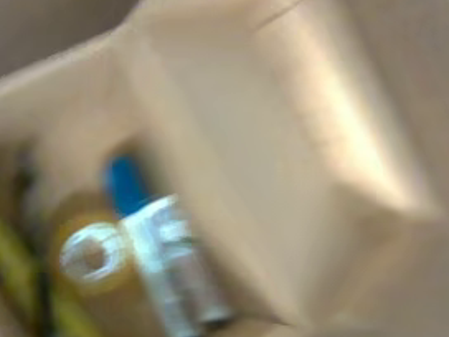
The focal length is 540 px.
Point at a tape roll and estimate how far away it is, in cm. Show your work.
Pixel: (89, 260)
Endpoints: (71, 218), (108, 292)
Span in pixels = sqrt((108 - 71)**2 + (292 - 218)**2) = 83 px
Actual span ~ 5.6 cm
Depth = focal length * actual span / span in pixels = 540 * 5.6 / 83 = 36.4 cm
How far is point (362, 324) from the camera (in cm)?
44.1
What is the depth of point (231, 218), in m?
0.302
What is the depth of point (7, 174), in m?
0.359
